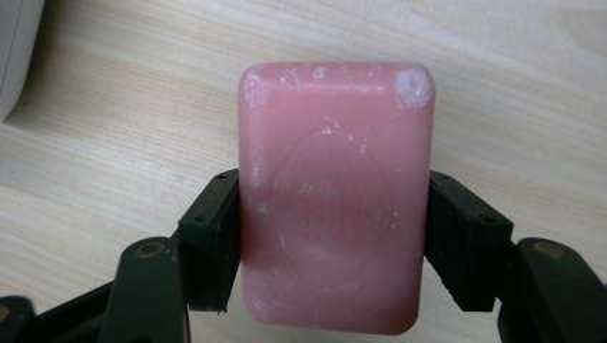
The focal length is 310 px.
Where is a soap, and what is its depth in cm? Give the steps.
Pixel: (337, 196)
Edges: (241, 193), (427, 200)
Size in the image = sqrt((427 - 241)**2 + (200 - 193)**2) = 186 px
Actual size ~ 4.7 cm
Depth = focal length * actual size / size in the image = 310 * 4.7 / 186 = 7.8 cm
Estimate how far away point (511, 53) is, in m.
0.12
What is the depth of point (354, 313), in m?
0.08
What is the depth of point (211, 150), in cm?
15.0
